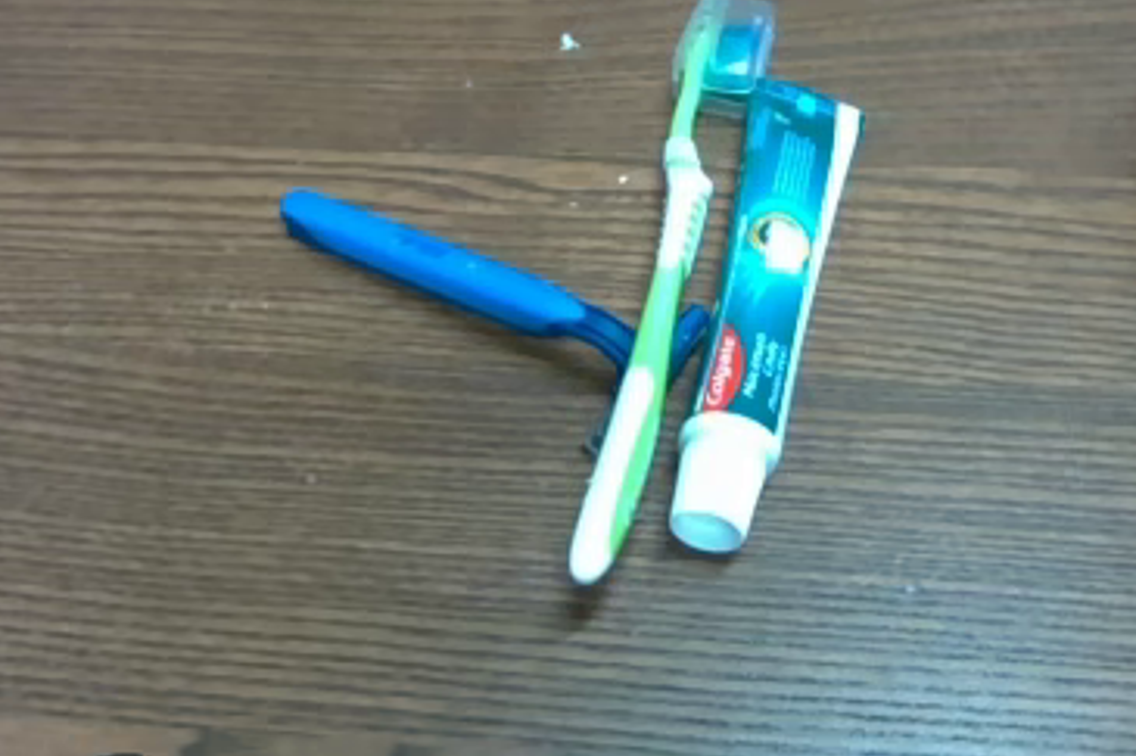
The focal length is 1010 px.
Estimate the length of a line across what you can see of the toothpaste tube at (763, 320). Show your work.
Real size ≈ 2.0 cm
Endpoints: (716, 311), (804, 329)
Size in the image = √((804 - 716)² + (329 - 311)²) = 90 px
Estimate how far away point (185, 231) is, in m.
0.262
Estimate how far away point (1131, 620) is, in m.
0.205
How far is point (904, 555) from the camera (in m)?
0.213
